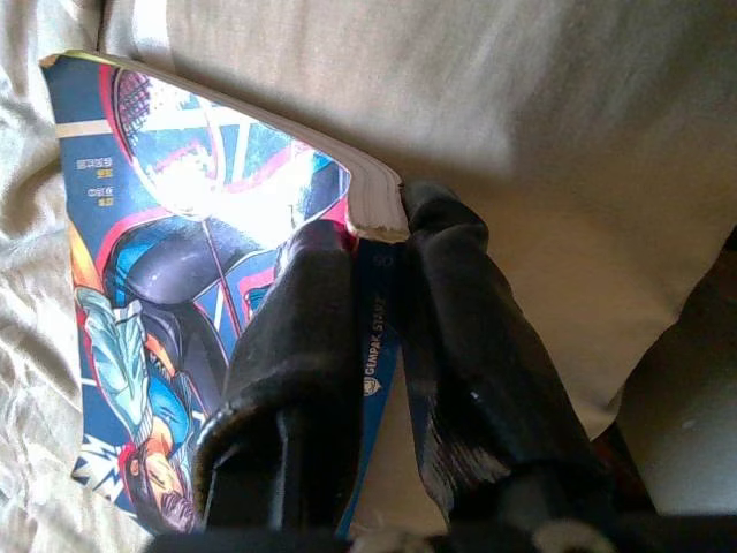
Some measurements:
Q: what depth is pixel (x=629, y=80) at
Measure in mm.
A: 96 millimetres
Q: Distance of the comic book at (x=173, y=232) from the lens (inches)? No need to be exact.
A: 6 inches
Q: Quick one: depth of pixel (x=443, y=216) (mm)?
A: 105 millimetres
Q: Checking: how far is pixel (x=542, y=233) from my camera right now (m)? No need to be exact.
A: 0.11 metres
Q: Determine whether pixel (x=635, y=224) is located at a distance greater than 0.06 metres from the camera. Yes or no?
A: yes
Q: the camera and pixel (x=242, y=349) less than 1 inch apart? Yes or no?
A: no
